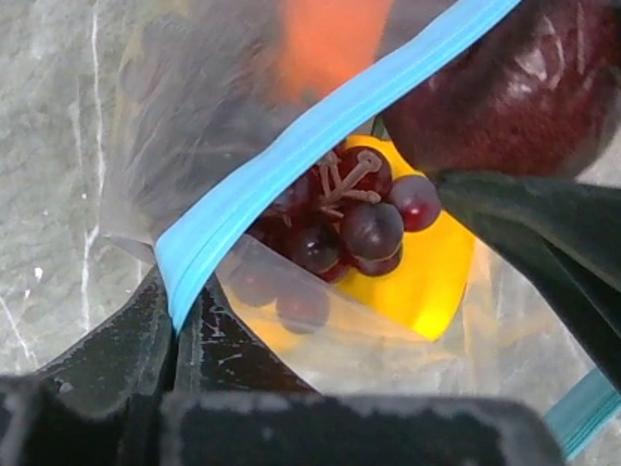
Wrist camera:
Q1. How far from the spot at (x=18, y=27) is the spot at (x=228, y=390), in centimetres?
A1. 31.8

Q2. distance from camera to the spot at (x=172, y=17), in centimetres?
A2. 32.6

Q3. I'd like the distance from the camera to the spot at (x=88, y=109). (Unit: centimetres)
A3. 33.6

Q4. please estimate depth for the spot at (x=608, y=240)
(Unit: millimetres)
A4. 107

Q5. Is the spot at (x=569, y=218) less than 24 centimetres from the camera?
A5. yes

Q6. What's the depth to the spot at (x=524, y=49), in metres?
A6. 0.139

